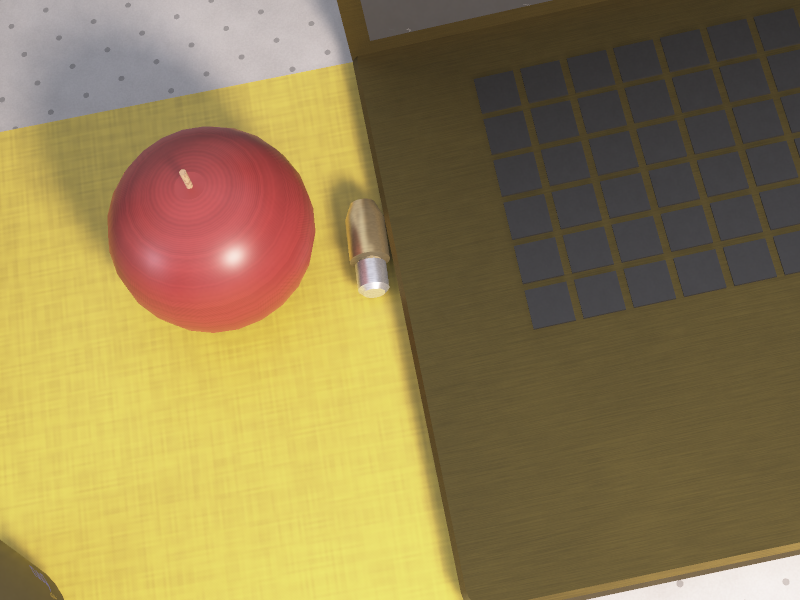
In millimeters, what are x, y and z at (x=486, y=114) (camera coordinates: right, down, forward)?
(34, -74, 629)

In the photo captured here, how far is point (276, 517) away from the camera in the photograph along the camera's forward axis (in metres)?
0.586

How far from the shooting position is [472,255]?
60.5 cm

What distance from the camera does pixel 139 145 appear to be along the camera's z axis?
65.6cm

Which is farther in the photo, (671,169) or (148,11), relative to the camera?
(148,11)

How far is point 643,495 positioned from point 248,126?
0.737 ft

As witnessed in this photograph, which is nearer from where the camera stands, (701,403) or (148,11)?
(701,403)

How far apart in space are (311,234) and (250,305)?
37mm

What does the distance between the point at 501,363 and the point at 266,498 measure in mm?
101

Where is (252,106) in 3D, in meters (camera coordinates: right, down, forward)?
(-0.061, -0.080, 0.657)

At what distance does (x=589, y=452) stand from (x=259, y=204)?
14.8cm

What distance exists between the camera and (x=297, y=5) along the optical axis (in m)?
0.675

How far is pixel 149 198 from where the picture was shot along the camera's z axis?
0.565m

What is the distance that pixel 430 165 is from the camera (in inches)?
24.52

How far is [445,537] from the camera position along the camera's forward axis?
57.5 cm

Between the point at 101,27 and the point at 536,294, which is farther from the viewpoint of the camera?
the point at 101,27

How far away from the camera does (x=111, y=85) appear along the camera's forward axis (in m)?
0.670
